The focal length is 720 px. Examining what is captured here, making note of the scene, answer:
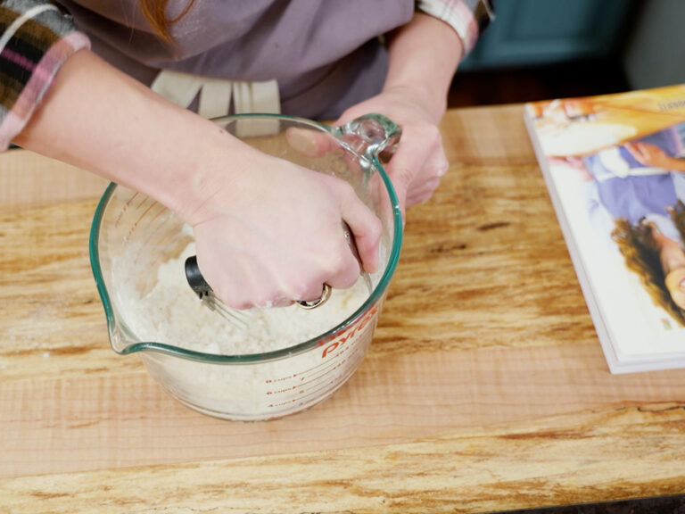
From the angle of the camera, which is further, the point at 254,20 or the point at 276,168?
the point at 254,20

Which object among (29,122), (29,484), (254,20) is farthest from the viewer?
(254,20)

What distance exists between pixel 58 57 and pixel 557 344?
49 cm

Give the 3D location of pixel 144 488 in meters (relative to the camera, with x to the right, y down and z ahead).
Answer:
(-0.16, 0.19, 0.58)

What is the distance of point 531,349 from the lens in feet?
2.21

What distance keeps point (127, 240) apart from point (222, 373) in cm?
17

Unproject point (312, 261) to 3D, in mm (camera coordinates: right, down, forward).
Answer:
(-21, 3, 494)

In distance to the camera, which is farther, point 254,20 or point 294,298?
point 254,20

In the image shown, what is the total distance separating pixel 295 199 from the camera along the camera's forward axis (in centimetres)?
50

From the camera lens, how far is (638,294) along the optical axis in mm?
688

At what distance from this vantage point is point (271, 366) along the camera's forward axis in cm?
51

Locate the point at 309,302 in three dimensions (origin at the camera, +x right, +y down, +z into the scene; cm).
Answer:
(-2, 3, 54)

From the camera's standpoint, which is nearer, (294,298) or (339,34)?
(294,298)

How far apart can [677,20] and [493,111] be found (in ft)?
3.16

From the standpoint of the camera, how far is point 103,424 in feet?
2.00

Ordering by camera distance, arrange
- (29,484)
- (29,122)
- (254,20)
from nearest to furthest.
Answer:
(29,122) < (29,484) < (254,20)

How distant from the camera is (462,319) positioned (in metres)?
0.69

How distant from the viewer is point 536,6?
5.33 feet

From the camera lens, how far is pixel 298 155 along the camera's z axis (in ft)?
2.14

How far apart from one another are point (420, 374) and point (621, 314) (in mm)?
194

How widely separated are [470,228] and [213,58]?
1.05 feet

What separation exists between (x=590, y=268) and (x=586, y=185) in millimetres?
102

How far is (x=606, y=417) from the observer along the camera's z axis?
64cm
